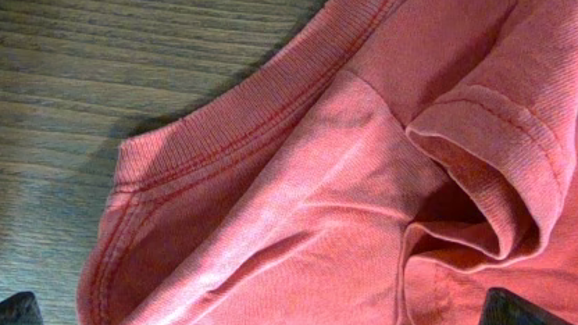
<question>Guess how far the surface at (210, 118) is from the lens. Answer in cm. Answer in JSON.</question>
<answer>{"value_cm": 15.1}</answer>
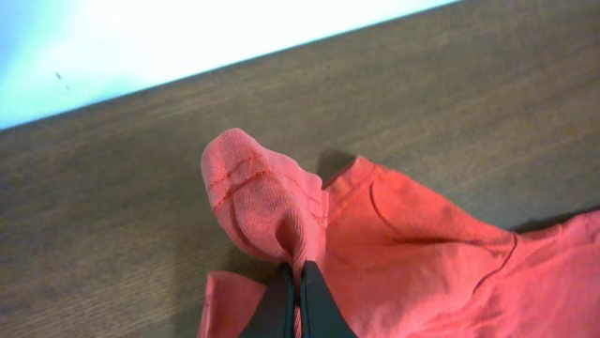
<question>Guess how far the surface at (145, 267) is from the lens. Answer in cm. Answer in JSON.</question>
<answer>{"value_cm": 18.6}</answer>
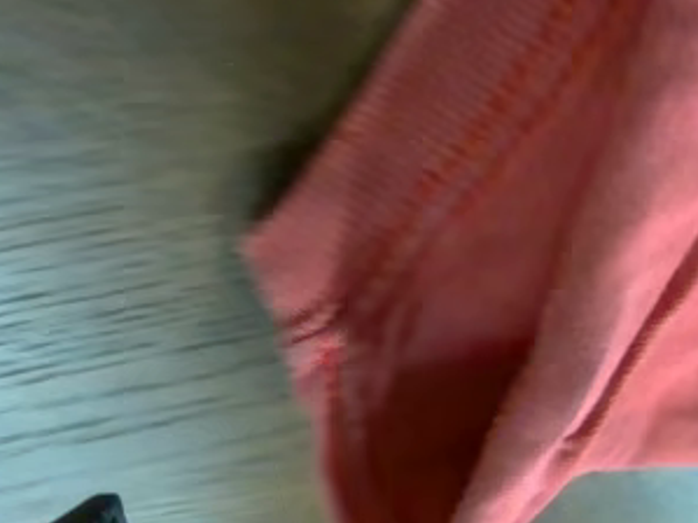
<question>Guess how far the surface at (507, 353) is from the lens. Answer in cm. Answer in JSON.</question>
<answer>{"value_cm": 13.2}</answer>
